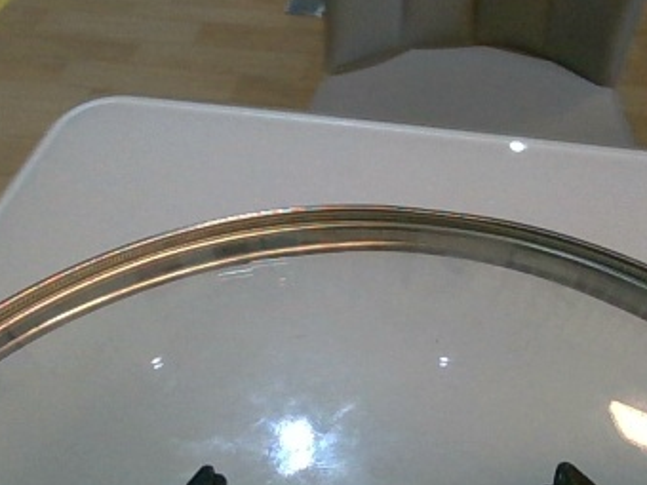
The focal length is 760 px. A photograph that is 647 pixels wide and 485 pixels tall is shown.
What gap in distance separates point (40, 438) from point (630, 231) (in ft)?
1.545

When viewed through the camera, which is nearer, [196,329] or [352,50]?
[196,329]

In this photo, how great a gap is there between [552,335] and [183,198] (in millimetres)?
432

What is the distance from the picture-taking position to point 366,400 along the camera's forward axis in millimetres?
173

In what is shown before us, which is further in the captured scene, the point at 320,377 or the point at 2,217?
the point at 2,217

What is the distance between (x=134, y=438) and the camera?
163 millimetres

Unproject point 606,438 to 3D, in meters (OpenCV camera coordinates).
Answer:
(0.062, 0.043, 0.162)

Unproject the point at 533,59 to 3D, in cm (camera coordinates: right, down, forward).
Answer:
(32.7, -28.1, 122.4)

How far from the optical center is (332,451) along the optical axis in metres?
0.166

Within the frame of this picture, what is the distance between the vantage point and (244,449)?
0.166 m

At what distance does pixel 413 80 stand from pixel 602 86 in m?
0.279

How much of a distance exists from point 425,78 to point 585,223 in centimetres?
69.5

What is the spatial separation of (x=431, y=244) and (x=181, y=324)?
0.203ft

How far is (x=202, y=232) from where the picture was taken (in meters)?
0.179

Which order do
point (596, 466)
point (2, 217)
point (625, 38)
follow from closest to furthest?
point (596, 466)
point (2, 217)
point (625, 38)

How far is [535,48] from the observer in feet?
4.022

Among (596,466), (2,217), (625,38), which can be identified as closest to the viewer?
(596,466)

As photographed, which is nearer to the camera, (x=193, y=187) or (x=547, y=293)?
(x=547, y=293)

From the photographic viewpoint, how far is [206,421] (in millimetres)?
168

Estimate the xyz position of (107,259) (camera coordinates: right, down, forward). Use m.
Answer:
(-0.050, 0.004, 0.174)

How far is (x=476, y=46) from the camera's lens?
4.176ft

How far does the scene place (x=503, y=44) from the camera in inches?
49.25

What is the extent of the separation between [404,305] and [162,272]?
0.057m
